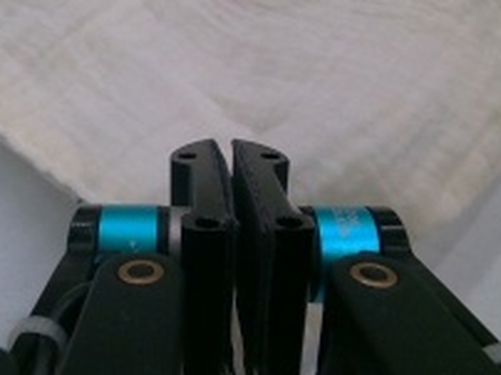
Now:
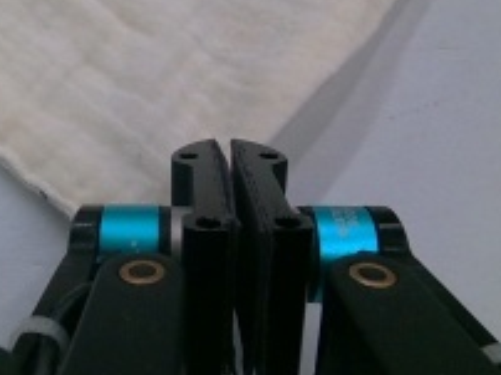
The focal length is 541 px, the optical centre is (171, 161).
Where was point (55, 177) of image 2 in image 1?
hidden
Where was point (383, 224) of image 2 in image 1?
on the gripper
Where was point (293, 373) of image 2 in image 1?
on the gripper
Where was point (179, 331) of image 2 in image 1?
on the gripper
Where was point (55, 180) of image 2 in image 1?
hidden
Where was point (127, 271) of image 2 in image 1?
on the gripper
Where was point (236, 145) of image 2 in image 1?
on the gripper
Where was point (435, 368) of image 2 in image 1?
on the gripper
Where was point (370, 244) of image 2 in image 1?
on the gripper
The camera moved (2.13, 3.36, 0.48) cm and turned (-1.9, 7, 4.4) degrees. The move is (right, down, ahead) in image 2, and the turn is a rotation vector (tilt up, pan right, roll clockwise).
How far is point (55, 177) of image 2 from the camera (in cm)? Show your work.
Match in image 1: hidden, so can't triangulate
Depth by eye ≈ 12.6 cm
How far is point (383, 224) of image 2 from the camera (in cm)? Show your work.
Match in image 1: it moves with the camera, so can't triangulate
Depth by eye ≈ 7.9 cm
